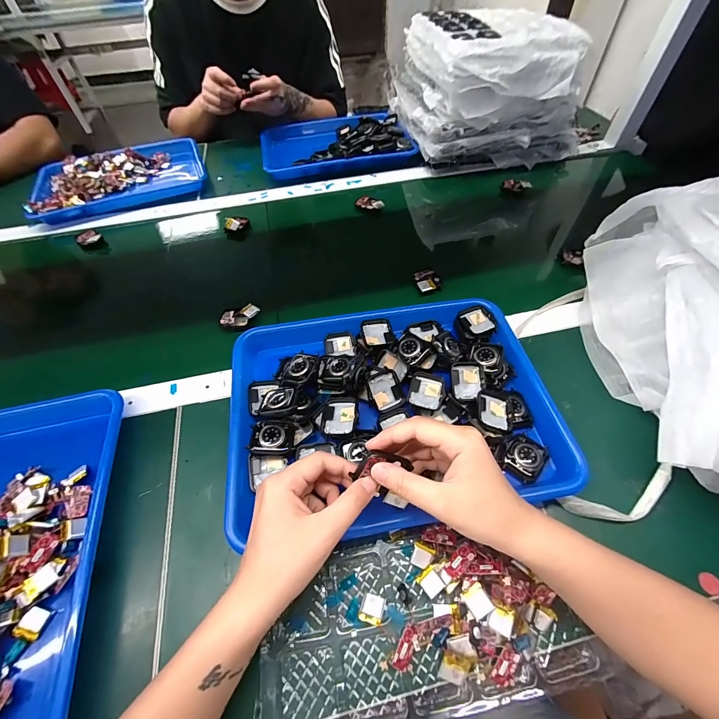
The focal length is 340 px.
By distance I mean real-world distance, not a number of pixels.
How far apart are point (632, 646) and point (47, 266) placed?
164.1cm

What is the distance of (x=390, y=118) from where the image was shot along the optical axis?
0.812m

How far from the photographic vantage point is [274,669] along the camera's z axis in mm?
259

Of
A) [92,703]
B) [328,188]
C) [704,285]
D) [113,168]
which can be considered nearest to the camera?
[92,703]

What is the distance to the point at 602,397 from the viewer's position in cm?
39.7

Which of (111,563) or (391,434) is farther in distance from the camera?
(111,563)

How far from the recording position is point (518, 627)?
0.882ft

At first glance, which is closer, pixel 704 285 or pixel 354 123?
pixel 704 285

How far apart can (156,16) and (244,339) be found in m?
0.948

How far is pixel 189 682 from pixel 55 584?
17.7cm

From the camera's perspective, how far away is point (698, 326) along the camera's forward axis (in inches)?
12.65

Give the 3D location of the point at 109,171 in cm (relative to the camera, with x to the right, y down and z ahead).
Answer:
(-54.5, -40.8, 74.8)

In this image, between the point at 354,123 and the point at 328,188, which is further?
the point at 354,123

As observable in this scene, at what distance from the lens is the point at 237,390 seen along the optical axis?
0.364 m

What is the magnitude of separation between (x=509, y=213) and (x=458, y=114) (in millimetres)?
253

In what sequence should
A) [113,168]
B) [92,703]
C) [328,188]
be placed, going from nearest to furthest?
[92,703] < [328,188] < [113,168]

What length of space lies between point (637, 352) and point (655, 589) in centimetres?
24.3

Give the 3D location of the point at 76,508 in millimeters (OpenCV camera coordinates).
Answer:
(-269, 142, 327)

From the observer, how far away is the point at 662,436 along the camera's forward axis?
316mm

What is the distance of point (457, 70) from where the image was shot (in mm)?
591

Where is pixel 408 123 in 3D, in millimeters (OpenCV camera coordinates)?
(105, -503, 735)

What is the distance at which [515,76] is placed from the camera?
59.8 centimetres

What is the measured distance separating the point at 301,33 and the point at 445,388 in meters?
1.040
